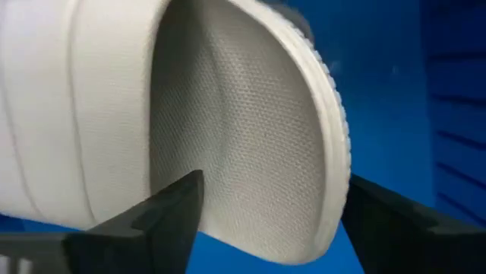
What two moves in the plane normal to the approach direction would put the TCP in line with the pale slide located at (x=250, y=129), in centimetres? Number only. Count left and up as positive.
+0.7, +2.5
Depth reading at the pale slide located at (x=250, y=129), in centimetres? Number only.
9.5
